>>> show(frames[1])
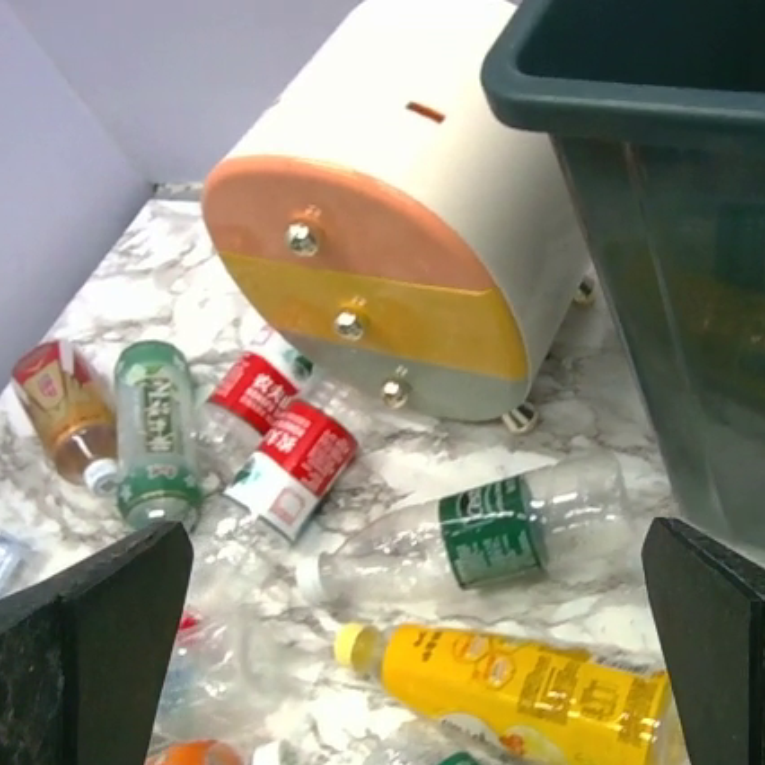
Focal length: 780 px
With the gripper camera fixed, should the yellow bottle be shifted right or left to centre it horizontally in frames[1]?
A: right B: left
B
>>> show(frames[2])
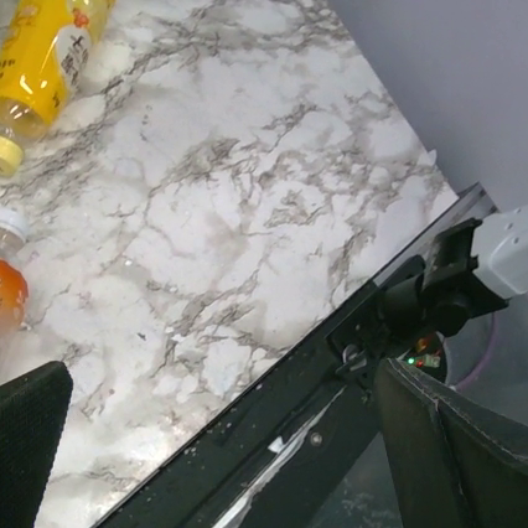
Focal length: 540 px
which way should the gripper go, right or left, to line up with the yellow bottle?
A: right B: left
B
